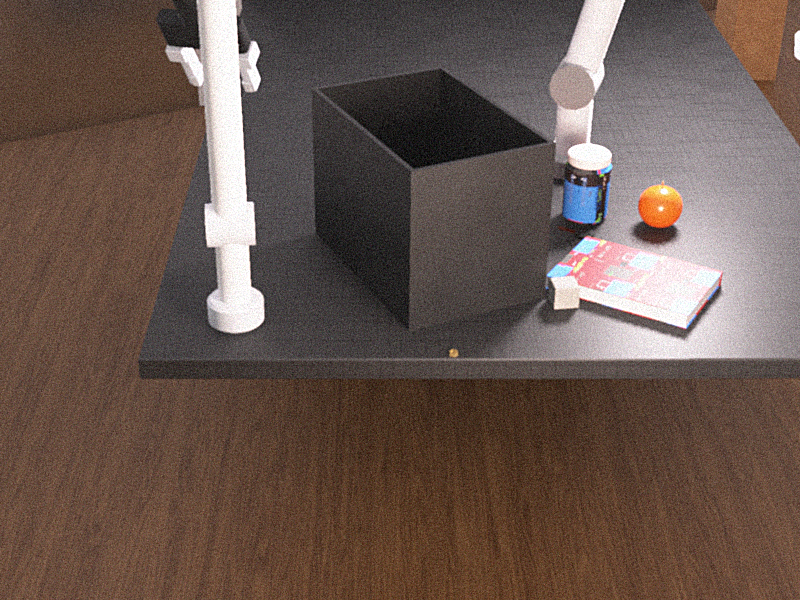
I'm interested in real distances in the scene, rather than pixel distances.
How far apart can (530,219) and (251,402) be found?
116.3cm

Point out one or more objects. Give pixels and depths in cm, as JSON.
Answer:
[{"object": "book", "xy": [639, 281], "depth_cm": 171.4}]

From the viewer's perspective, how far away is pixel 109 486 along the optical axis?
2421mm

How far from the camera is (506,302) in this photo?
1689 millimetres

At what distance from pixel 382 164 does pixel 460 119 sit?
249 mm

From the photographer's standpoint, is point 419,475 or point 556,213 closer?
point 556,213

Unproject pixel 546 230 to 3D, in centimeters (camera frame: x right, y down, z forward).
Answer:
(18.7, -8.9, 166.3)

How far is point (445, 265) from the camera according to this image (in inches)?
63.61

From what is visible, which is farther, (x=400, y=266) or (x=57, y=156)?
(x=57, y=156)

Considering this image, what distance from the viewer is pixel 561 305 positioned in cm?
168.6

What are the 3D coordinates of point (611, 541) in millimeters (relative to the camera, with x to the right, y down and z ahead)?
(374, 427, 2300)

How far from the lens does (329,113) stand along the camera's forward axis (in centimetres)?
172.1

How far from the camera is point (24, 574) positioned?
221.3cm

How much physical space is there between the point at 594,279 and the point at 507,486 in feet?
2.652

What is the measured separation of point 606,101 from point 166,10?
917 mm

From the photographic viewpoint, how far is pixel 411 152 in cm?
187.3

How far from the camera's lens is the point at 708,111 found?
2.285m

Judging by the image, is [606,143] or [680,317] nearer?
[680,317]
